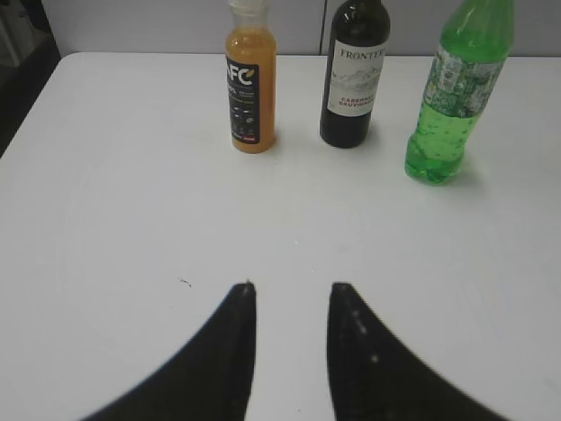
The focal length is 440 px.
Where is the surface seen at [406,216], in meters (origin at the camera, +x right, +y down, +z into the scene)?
(0.136, 0.007, 0.476)

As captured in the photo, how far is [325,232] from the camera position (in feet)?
1.49

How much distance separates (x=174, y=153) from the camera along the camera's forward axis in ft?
1.72

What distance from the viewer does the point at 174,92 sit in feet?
2.00

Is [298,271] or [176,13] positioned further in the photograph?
[176,13]

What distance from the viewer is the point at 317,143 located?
1.814 ft

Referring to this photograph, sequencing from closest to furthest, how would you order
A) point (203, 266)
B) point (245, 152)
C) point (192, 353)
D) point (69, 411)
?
point (192, 353)
point (69, 411)
point (203, 266)
point (245, 152)

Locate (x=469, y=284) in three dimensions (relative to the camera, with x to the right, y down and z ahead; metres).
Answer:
(0.178, 0.070, 0.420)

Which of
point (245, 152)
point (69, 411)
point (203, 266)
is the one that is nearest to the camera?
point (69, 411)

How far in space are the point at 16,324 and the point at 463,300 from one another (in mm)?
385

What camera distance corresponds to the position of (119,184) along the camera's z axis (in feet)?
1.59

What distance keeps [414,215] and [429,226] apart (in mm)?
19

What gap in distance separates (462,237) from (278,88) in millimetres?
327

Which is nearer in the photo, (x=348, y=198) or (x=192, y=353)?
(x=192, y=353)

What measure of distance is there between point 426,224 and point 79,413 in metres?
0.36

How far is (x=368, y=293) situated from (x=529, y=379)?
142mm

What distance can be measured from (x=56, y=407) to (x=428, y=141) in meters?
0.41

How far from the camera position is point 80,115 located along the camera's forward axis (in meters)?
0.56

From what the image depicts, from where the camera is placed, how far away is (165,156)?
1.707ft

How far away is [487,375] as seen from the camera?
36.1 cm

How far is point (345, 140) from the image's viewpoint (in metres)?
0.54

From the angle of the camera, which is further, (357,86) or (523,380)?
(357,86)

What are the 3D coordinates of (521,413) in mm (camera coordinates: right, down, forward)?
(184, 154, 341)
